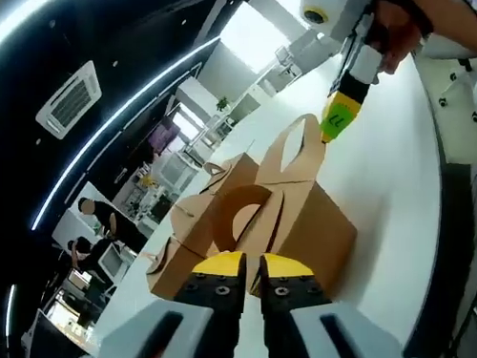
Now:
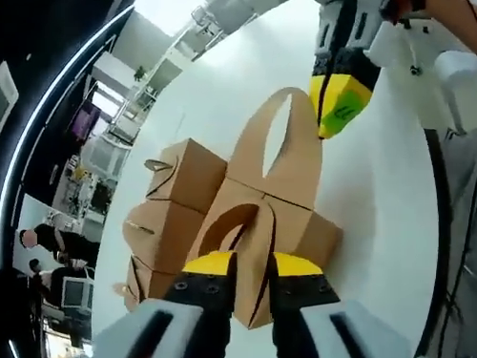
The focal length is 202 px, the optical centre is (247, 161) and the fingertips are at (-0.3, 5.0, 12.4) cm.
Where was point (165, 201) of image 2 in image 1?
[211, 196]
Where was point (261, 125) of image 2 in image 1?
[283, 137]
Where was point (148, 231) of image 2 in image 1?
[190, 215]
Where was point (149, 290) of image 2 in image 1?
[171, 259]
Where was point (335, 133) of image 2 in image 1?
[333, 138]
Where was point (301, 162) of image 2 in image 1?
[308, 160]
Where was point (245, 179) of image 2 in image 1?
[268, 174]
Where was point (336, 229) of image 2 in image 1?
[351, 227]
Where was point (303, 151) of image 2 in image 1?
[311, 152]
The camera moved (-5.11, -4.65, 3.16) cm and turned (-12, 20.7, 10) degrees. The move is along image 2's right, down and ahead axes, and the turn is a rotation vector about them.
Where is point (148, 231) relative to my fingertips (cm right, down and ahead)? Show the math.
Match in image 1: (190, 215)
Lens distortion: too large to triangulate
Estimated depth ≈ 23.2 cm
Right of the camera ≈ -13.2 cm
Down from the camera ≈ 9.2 cm
From the fingertips = (right, down, depth) − fingertips = (-13.2, 9.2, 23.2) − (-0.3, 5.0, 12.4) = (-12.9, 4.2, 10.8) cm
If I closed now, would that point be between the fingertips? no
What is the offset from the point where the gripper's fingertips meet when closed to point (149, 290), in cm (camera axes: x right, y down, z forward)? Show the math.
Match in image 1: (171, 259)
Lens distortion: too large to triangulate
Estimated depth ≈ 19.4 cm
Right of the camera ≈ -12.5 cm
Down from the camera ≈ 16.3 cm
From the fingertips = (right, down, depth) − fingertips = (-12.5, 16.3, 19.4) − (-0.3, 5.0, 12.4) = (-12.2, 11.3, 7.0) cm
If I closed now, would that point be between the fingertips? no
